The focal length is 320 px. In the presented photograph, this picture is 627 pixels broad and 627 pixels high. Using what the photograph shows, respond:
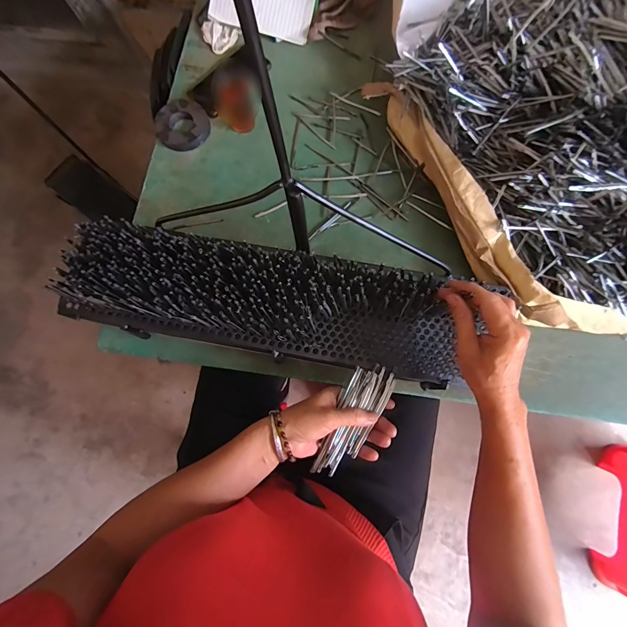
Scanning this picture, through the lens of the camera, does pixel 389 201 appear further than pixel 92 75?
No

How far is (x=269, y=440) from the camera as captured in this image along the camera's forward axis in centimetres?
37.4

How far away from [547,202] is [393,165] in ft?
0.817

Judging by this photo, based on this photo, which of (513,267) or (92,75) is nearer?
(513,267)

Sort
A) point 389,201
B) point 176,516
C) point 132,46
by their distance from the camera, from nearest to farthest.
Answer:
point 176,516
point 389,201
point 132,46

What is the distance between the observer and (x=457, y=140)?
48.5 cm

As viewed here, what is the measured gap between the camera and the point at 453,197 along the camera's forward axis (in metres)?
0.489

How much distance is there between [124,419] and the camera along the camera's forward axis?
3.563 ft

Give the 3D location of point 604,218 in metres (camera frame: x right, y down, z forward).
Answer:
(0.403, -0.132, 0.434)

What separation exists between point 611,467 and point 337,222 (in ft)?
3.792

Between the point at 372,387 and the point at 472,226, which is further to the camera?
the point at 472,226

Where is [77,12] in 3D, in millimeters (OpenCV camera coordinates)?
(-785, -1003, 1072)

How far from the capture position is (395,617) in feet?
0.838

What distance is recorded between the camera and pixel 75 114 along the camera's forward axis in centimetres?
133.6

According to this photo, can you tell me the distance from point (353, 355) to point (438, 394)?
0.516 ft

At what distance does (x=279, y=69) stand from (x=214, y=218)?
343 millimetres

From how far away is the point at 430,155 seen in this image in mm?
510

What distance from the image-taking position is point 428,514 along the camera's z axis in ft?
3.371

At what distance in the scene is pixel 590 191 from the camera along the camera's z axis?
424mm

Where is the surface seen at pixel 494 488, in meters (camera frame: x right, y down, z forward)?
(0.186, 0.178, 0.330)

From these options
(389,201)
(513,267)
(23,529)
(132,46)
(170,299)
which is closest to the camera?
(170,299)

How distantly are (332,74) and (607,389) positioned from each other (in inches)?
28.11

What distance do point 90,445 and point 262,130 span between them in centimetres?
112.1
